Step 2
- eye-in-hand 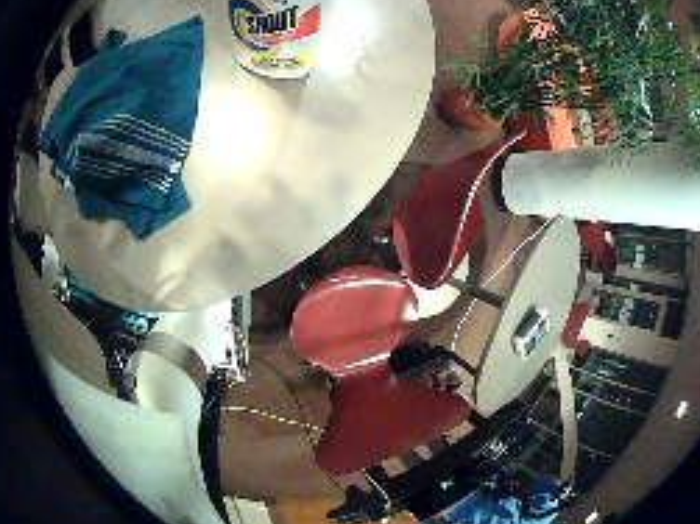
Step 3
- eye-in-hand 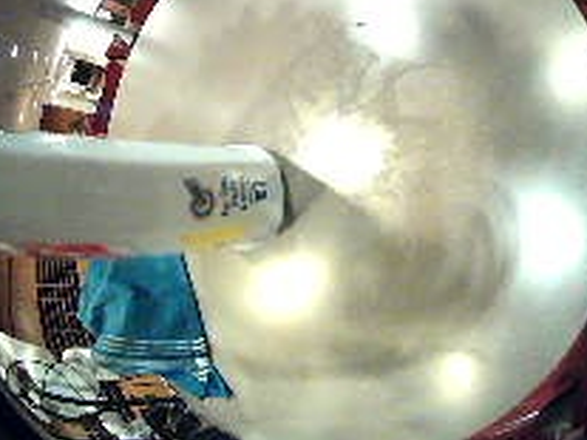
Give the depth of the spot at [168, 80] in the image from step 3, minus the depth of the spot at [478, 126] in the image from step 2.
-70.3 cm
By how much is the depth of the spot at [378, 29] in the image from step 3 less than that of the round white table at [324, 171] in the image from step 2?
18.3 cm
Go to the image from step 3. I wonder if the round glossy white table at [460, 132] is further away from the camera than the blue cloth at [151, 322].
nope
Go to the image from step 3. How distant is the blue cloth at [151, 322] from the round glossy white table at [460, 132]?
29.7 cm
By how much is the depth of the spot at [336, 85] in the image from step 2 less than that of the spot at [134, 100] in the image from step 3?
10.8 cm
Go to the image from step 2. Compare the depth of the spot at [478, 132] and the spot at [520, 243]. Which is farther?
the spot at [520, 243]
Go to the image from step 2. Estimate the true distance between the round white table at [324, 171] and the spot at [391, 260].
106.6 cm
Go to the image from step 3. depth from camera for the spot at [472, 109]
6.7 cm
